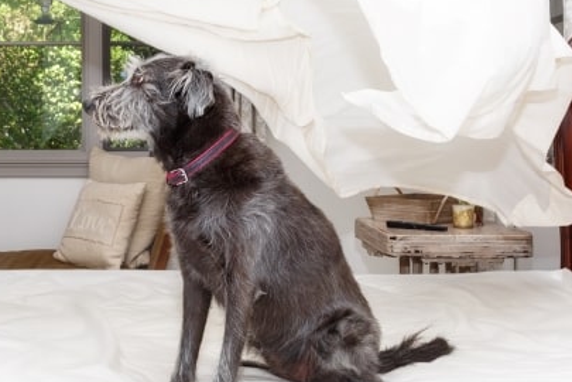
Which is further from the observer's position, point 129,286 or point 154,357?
point 129,286

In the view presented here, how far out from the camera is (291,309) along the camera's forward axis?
1493 mm

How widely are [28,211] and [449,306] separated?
3221mm

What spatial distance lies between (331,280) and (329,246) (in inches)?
2.8

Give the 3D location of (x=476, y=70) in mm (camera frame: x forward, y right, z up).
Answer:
(1414, 358, 228)

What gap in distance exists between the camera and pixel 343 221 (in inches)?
177

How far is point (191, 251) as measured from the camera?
1.49 metres

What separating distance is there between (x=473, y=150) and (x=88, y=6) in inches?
43.2

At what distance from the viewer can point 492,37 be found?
1.43 metres

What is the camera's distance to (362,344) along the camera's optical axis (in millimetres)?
1471

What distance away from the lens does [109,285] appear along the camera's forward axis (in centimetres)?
232

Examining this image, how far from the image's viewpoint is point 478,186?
6.75 ft

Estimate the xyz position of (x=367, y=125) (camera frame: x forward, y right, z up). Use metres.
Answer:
(1.95, 0.21, 0.17)

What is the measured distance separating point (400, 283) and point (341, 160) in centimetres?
61

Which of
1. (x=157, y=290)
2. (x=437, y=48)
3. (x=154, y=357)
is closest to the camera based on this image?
(x=437, y=48)

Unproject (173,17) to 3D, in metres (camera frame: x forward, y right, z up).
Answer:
(1.85, -0.29, 0.44)

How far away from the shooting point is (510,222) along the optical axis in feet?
6.80

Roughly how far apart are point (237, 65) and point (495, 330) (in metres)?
0.91

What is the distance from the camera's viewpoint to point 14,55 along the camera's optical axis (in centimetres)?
463

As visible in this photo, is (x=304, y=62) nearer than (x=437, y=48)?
No

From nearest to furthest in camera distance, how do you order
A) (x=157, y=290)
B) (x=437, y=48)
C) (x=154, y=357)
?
(x=437, y=48) → (x=154, y=357) → (x=157, y=290)

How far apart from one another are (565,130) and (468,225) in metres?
1.01
